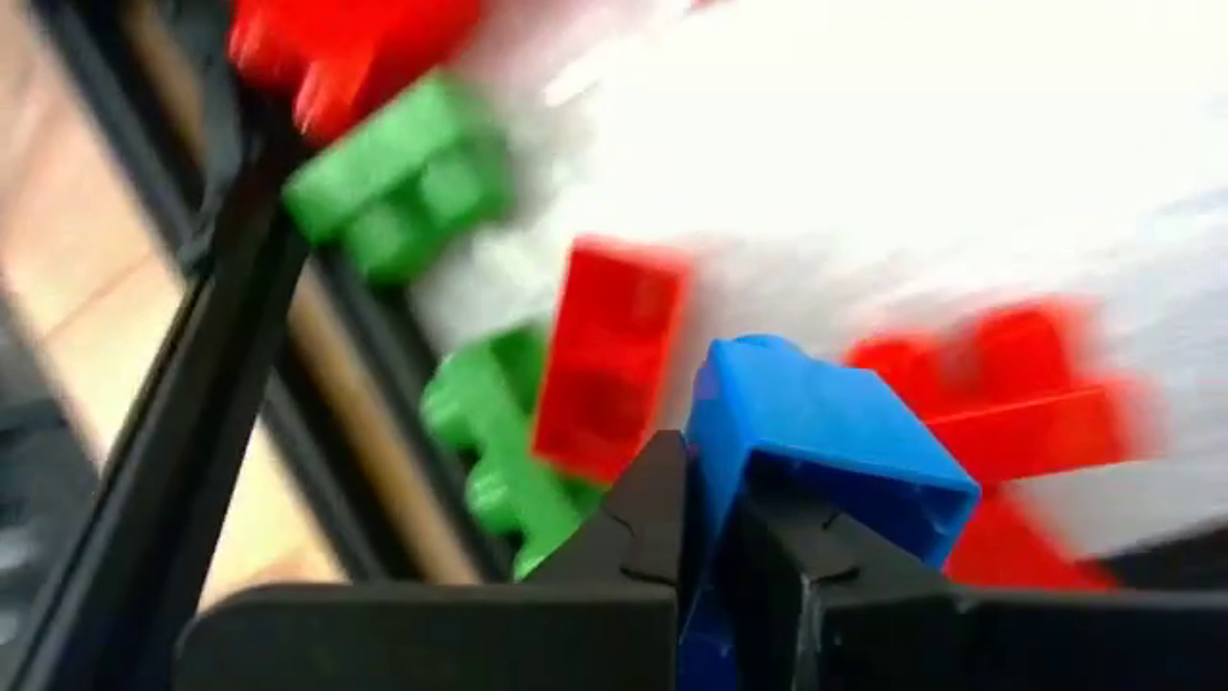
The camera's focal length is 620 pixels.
**If someone pokes the right side of the two-stud green block at x=407, y=183 from the camera's perspective, does it slide farther or closer with respect to the blue block at x=802, y=413?**
farther

**Which side of the two-stud green block at x=407, y=183 would I tap, right or left as seen in the image, to move it closer to the blue block at x=802, y=413?**
left

